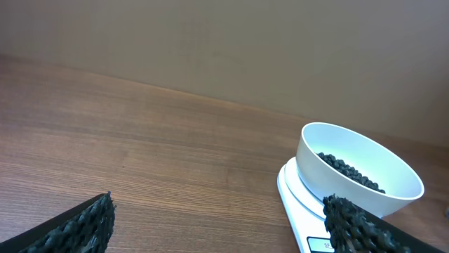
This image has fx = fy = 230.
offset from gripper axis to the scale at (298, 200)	right: 10.4 cm / down: 16.3 cm
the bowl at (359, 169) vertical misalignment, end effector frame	down: 16.5 cm
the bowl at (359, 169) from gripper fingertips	37.7 cm
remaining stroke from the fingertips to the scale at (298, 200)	17.3 cm
